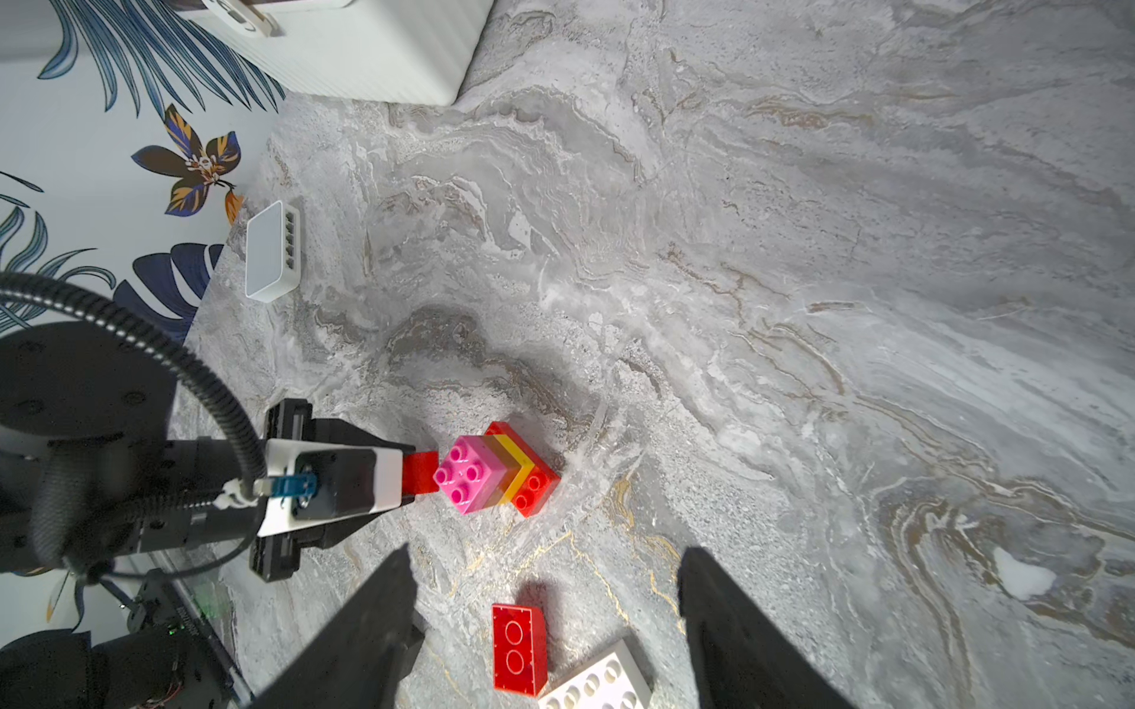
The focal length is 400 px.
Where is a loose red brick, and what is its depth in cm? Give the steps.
Pixel: (518, 647)
Endpoints: (493, 651), (547, 650)
Size in pixels = √((547 − 493)² + (651 − 650)²) = 54 px
Real size ≈ 3.7 cm
Distance from the camera = focal length × real size ÷ size in pixels = 400 × 3.7 ÷ 54 = 27.4 cm
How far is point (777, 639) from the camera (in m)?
0.07
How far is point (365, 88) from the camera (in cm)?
43.8
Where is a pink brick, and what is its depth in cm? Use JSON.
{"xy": [469, 473], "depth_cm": 23.8}
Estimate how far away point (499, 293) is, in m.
0.35
